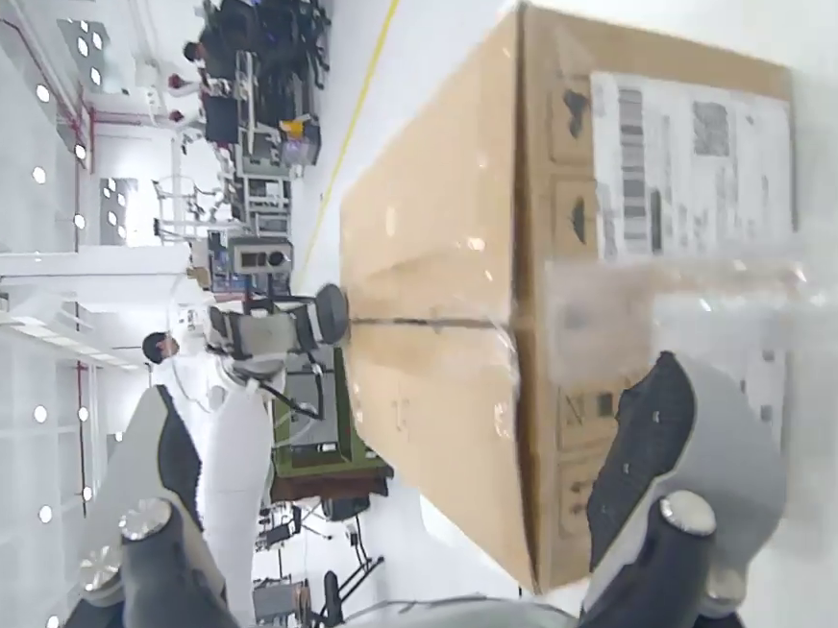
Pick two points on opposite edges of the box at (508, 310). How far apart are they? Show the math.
Real size ≈ 28.2 cm
Edges: (408, 481), (670, 38)
Apparent size = √((670 − 408)² + (481 − 38)²) = 515 px
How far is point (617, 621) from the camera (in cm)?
6.2
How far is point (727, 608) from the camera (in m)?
0.071
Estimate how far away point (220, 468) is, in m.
0.526
